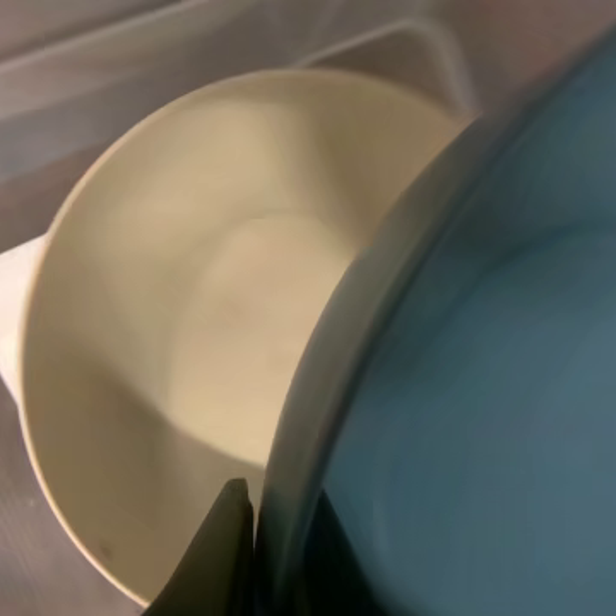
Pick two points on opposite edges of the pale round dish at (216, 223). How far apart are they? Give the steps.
Real size ≈ 17.9 cm
Opposite edges: (66, 528), (315, 71)
Apparent size = √((315 - 66)² + (528 - 71)²) = 520 px
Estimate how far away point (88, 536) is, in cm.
18.0
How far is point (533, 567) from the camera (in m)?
0.14
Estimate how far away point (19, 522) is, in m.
0.23
